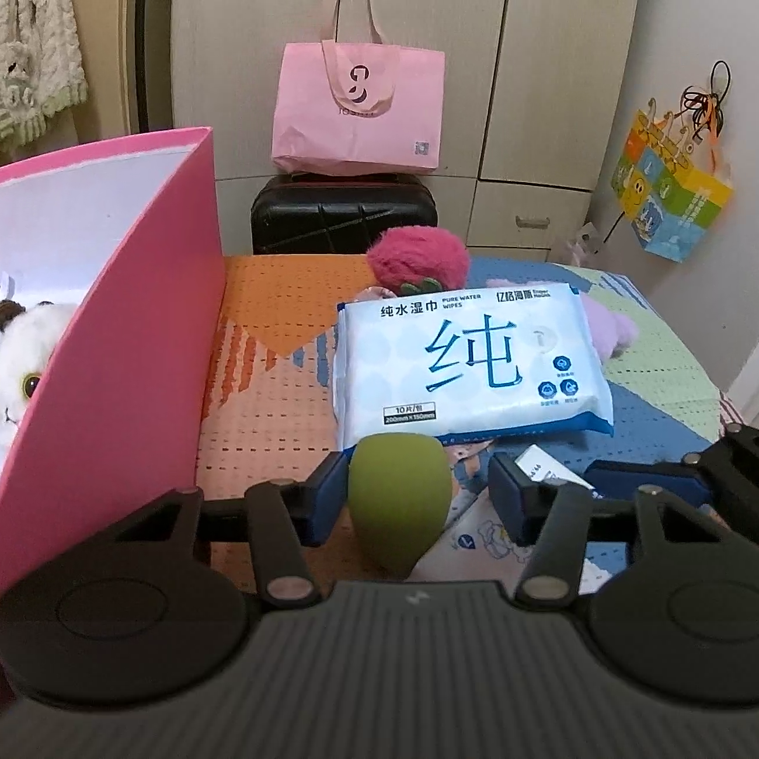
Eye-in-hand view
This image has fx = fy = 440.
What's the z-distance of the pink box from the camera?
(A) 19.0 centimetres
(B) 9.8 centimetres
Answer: (B)
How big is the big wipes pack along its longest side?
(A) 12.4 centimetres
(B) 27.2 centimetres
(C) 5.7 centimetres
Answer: (A)
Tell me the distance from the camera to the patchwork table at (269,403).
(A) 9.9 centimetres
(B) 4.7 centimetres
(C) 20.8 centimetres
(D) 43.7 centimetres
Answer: (C)
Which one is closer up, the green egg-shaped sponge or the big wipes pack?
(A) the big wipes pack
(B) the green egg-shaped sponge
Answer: (B)
